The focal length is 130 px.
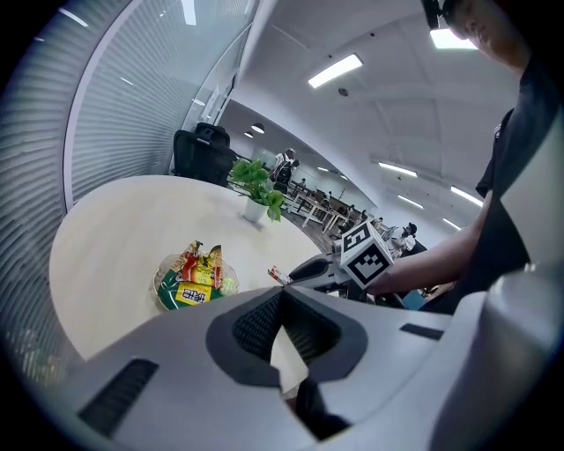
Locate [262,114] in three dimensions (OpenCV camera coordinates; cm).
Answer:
(-49.4, -279.9, 279.2)

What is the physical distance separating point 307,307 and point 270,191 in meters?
0.50

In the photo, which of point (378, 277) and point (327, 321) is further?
point (378, 277)

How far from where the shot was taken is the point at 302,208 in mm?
4309

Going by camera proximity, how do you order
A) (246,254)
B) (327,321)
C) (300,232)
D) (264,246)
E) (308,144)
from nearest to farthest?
(327,321)
(246,254)
(264,246)
(300,232)
(308,144)

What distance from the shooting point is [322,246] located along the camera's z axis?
3088mm

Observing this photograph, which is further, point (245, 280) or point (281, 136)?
point (281, 136)

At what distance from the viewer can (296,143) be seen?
380.1cm

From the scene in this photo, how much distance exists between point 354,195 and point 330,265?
5.41 metres

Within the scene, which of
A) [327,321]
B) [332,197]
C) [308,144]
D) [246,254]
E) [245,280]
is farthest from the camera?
[332,197]

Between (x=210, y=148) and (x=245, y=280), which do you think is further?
(x=210, y=148)

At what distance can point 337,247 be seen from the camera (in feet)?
0.79

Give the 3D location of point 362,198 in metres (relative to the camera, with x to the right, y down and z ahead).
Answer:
(3.227, -1.016, 4.781)

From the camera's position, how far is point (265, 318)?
0.08m

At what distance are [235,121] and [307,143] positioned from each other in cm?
214.7

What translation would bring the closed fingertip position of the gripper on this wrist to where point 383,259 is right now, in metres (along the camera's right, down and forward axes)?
(0.147, 0.000, 0.060)

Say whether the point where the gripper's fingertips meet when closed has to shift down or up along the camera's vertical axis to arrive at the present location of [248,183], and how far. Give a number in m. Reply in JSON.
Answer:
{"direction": "up", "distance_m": 0.222}

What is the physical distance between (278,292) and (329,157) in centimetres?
455.4

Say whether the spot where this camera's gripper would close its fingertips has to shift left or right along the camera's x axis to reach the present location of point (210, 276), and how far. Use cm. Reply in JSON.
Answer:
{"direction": "left", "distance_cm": 14.8}

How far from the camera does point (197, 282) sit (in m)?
0.20

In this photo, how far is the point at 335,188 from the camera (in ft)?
15.54

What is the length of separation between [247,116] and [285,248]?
4054 millimetres

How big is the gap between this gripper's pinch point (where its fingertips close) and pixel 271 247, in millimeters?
387

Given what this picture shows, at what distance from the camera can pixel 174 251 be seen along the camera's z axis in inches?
10.27

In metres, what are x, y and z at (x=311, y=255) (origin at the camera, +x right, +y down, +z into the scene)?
(0.137, 0.143, 0.594)

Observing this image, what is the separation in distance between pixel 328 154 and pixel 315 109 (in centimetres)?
138.6

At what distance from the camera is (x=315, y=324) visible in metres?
0.07
